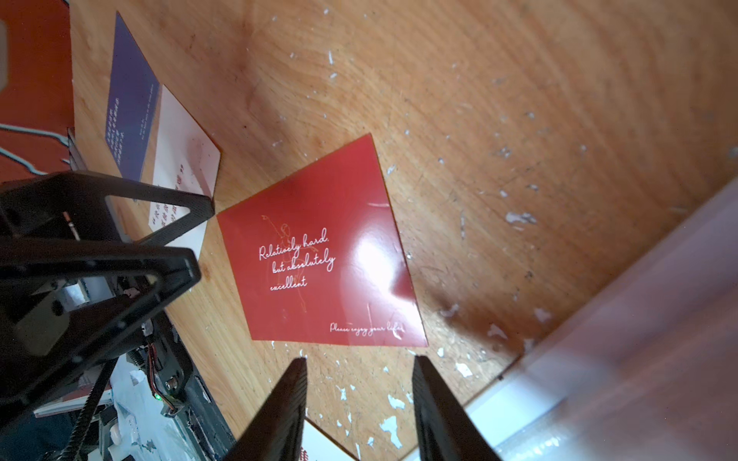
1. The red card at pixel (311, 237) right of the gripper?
no
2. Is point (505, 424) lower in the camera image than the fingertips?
Yes.
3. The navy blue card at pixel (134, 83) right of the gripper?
no
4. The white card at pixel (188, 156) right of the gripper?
no
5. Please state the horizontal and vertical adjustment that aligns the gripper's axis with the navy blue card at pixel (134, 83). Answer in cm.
The gripper should go 21.6 cm left and 9.1 cm up.
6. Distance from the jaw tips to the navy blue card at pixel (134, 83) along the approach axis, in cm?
Around 20.9 cm forward.
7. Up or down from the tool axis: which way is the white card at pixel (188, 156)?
To aim directly at the white card at pixel (188, 156), the end effector must shift, in its own frame, up.
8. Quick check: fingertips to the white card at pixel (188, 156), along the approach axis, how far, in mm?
Roughly 146 mm.
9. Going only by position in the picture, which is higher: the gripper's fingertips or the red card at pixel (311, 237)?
In the picture, the red card at pixel (311, 237) appears higher than the gripper's fingertips.
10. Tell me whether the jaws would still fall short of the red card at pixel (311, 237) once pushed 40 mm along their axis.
yes
